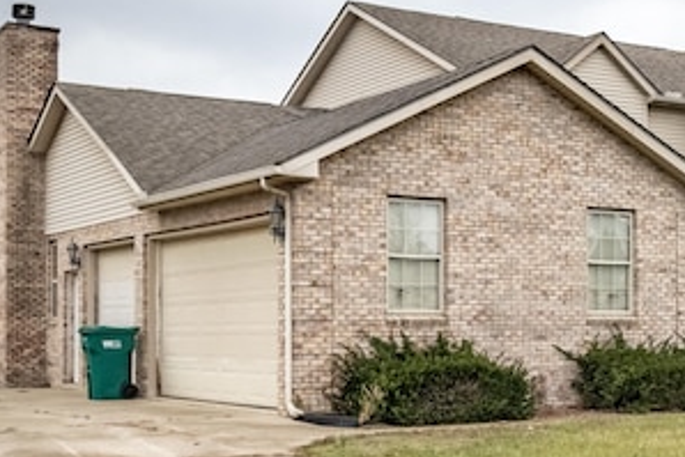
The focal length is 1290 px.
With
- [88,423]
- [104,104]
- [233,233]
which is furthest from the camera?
[104,104]

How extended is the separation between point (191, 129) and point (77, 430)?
9.40 m

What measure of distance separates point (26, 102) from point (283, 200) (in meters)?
10.8

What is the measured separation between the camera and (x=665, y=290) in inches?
748

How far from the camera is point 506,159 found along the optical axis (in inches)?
700

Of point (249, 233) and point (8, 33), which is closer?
point (249, 233)

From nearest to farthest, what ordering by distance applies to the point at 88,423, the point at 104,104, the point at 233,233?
1. the point at 88,423
2. the point at 233,233
3. the point at 104,104

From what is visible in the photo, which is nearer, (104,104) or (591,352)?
(591,352)

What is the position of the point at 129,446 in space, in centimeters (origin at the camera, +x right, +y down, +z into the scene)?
(-212, 219, 1308)

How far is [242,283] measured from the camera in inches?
717

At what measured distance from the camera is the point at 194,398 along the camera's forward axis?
19819 millimetres

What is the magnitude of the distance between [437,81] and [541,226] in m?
2.48

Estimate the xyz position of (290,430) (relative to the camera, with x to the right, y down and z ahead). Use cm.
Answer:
(-58, 229, 1462)

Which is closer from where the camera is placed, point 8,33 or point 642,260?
point 642,260

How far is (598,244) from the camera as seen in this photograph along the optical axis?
18.6 m

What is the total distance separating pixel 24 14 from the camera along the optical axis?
2546cm

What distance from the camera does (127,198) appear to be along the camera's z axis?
21626mm

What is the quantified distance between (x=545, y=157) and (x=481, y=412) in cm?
439

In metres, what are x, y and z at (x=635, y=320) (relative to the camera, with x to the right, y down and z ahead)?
(4.31, 1.35, 18.65)

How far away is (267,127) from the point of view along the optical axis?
23.7 m

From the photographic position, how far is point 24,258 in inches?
1014

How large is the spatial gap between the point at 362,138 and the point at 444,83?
60.5 inches

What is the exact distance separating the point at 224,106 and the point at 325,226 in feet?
29.3
